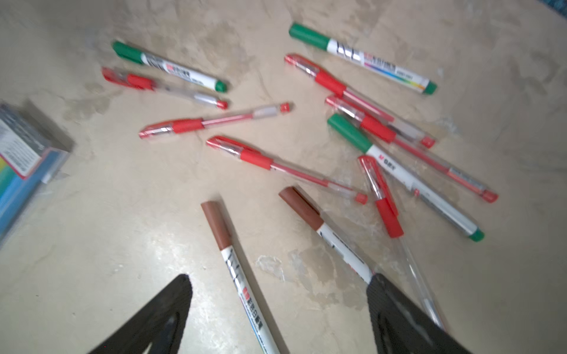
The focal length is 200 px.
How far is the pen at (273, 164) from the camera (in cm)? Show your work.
Physical span ≈ 14.8 cm
Endpoints: (209, 138), (365, 202)
Span in pixels = √((365 - 209)² + (202 - 138)²) = 169 px
Depth = focal length · physical span / span in pixels = 200 · 14.8 / 169 = 17.5 cm
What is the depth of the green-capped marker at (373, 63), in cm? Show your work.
Physical span ≈ 14.2 cm
Endpoints: (290, 27), (435, 90)
Span in pixels = √((435 - 290)² + (90 - 27)²) = 158 px
Depth = focal length · physical span / span in pixels = 200 · 14.2 / 158 = 18.0 cm
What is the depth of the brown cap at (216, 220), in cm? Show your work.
Physical span ≈ 4.1 cm
Endpoints: (208, 201), (227, 246)
Span in pixels = √((227 - 208)² + (246 - 201)²) = 49 px
Depth = focal length · physical span / span in pixels = 200 · 4.1 / 49 = 16.7 cm
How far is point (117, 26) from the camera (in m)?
0.236
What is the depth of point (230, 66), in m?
0.208
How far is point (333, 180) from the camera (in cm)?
17.5
